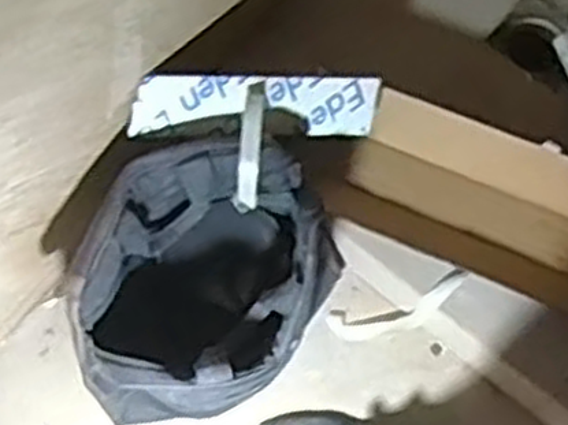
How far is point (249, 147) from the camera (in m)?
1.129
